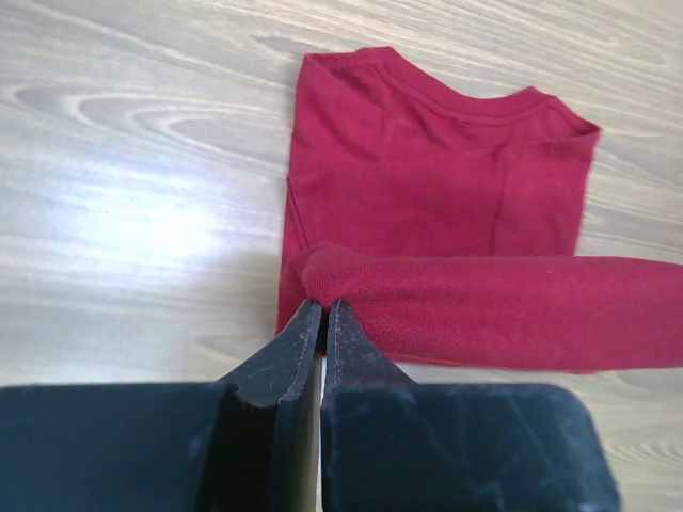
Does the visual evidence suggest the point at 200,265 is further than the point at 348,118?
No

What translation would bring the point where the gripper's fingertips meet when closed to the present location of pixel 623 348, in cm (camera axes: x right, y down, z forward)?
(14.0, 2.5, 4.8)

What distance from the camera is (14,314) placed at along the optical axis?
0.858 feet

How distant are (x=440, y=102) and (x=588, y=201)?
16.9 centimetres

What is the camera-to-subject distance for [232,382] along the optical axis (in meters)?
0.077

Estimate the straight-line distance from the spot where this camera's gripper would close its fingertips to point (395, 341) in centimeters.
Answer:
3.8

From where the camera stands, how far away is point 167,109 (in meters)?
0.283

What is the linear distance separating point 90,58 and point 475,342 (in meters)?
0.294

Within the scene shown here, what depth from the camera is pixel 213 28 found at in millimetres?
291

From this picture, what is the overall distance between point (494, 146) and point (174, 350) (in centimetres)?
29.8

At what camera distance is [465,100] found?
34.3 cm

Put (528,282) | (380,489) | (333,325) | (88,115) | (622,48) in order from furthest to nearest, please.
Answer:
(622,48) > (88,115) > (528,282) > (333,325) > (380,489)

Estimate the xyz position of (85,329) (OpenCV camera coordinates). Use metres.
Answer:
(-0.170, 0.044, 0.272)

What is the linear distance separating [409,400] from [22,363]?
316mm

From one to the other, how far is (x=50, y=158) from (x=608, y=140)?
17.86 inches

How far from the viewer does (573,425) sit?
3.2cm

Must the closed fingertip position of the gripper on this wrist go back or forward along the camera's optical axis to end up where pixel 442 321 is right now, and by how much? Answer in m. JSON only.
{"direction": "forward", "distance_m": 0.031}

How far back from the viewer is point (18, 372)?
0.861ft

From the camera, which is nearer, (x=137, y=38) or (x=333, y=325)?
(x=333, y=325)

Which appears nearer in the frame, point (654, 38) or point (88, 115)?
point (88, 115)

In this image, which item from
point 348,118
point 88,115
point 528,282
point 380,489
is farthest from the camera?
point 348,118

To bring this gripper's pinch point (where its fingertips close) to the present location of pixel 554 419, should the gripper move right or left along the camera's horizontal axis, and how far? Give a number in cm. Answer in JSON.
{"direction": "right", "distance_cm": 2.2}

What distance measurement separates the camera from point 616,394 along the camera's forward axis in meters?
0.391

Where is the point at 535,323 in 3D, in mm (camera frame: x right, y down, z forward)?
(87, 28, 188)

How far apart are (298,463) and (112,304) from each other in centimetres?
25.1

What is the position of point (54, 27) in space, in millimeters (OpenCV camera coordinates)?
(-185, -150, 265)

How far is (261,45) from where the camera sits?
300mm
